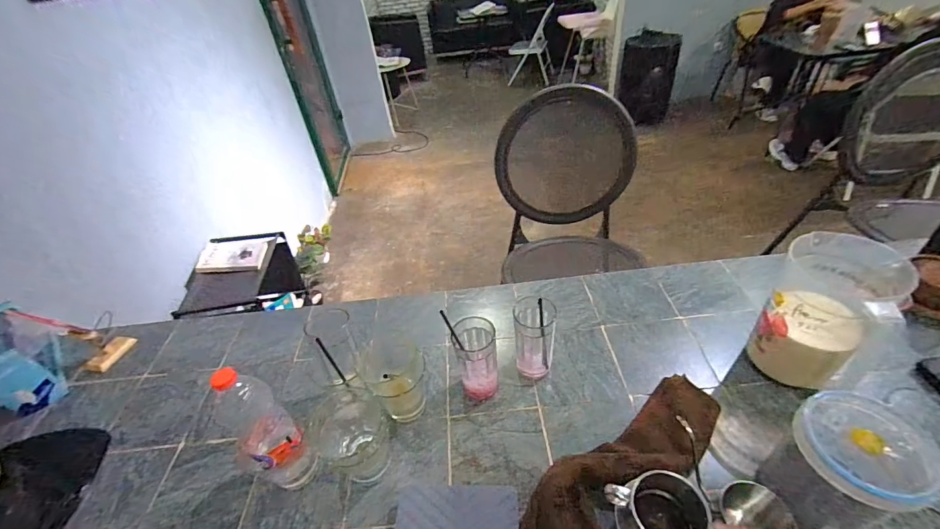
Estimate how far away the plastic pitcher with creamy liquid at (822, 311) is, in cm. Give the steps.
Opposite edges: (866, 237), (799, 388)
Actual span ≈ 23.8 cm
Span in pixels = sqrt((866 - 799)^2 + (388 - 237)^2) = 165 px
Focal length ≈ 400 px
Depth = focal length * actual span / span in pixels = 400 * 23.8 / 165 = 57.7 cm
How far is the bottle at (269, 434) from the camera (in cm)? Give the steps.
Opposite edges: (226, 367), (296, 489)
Actual span ≈ 18.6 cm
Span in pixels = sqrt((296 - 226)^2 + (489 - 367)^2) = 141 px
Depth = focal length * actual span / span in pixels = 400 * 18.6 / 141 = 52.8 cm
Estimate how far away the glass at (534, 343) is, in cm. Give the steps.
Opposite edges: (534, 297), (534, 380)
Actual span ≈ 13.7 cm
Span in pixels = 380 - 297 = 83 px
Depth = focal length * actual span / span in pixels = 400 * 13.7 / 83 = 66.0 cm
